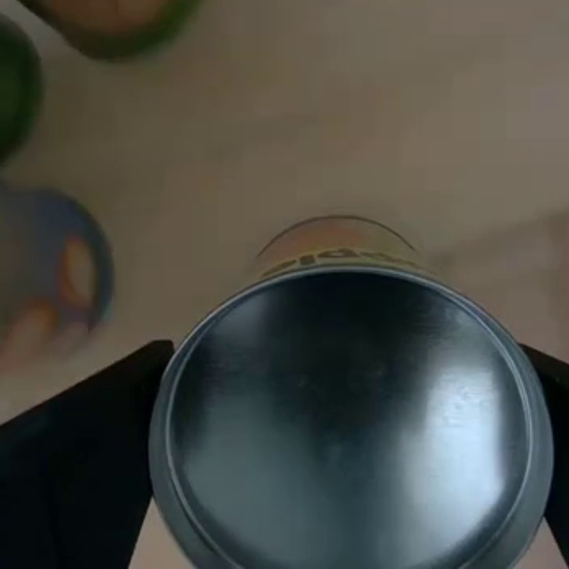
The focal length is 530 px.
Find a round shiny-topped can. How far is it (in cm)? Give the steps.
Position in the image: (352, 445)
Endpoints: (160, 392), (540, 392)
Apparent span = 540 - 160 = 380 px
Actual span ≈ 6.2 cm
Depth = focal length × actual span / apparent span = 530 × 6.2 / 380 = 8.6 cm
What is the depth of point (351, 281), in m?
0.087
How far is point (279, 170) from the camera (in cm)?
18.5
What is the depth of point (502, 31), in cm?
17.6
